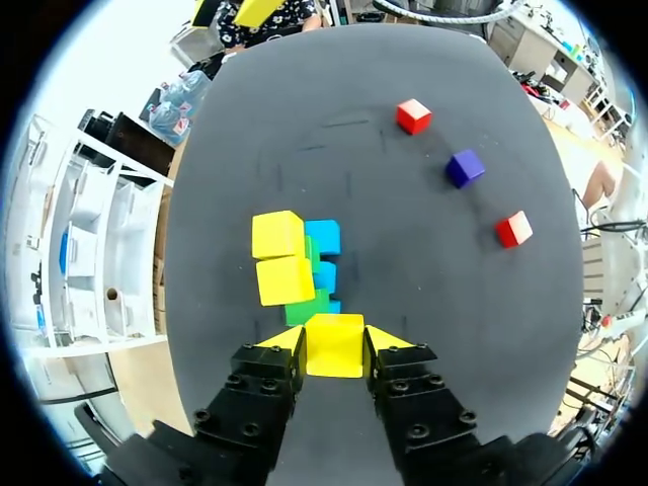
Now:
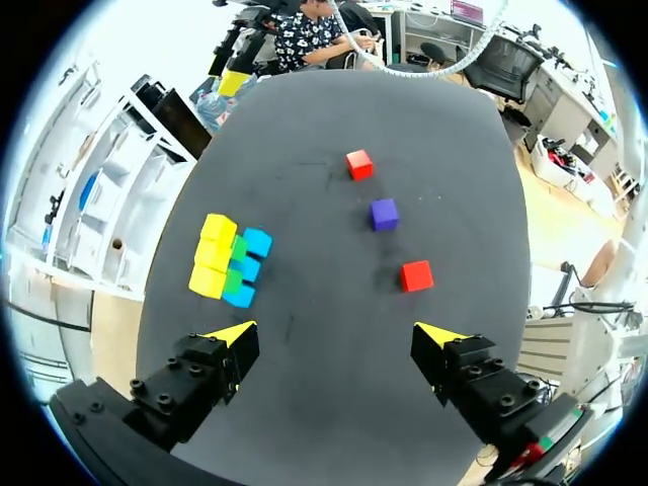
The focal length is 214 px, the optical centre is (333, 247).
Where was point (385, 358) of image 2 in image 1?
[504, 320]
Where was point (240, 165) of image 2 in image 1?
[245, 147]
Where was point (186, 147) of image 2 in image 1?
[151, 167]
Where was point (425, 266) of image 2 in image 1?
[522, 216]
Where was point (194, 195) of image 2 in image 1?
[192, 205]
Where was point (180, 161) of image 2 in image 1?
[149, 183]
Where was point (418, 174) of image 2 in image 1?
[468, 121]
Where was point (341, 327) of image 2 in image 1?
[461, 305]
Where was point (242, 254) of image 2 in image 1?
[319, 260]
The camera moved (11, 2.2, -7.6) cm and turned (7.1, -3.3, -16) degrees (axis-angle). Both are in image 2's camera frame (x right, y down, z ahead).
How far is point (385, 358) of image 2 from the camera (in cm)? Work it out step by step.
Same point in image 1: (504, 320)
Lens distortion: too large to triangulate
Estimated depth ≈ 22.7 cm
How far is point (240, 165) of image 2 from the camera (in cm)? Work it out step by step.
Same point in image 1: (245, 147)
Lens distortion: too large to triangulate
Estimated depth ≈ 36.5 cm
